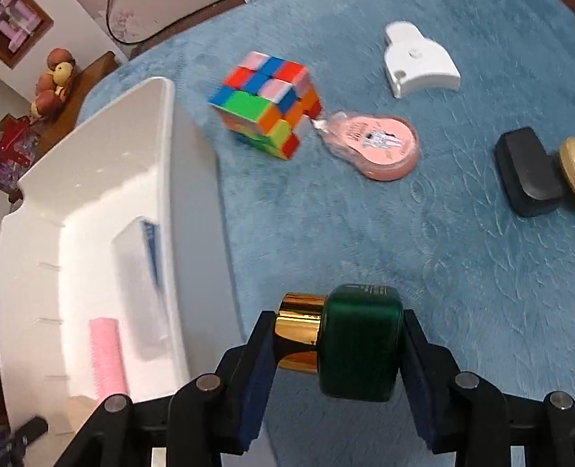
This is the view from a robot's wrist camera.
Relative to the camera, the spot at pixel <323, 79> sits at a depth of 10 in.
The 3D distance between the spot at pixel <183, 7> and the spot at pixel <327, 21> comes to 38 in.
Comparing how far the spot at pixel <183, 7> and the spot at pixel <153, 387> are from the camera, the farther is the spot at pixel <183, 7>.
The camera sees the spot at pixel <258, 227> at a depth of 9 in.
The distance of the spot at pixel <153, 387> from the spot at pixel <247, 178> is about 7 in.
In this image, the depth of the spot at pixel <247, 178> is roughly 10 in.
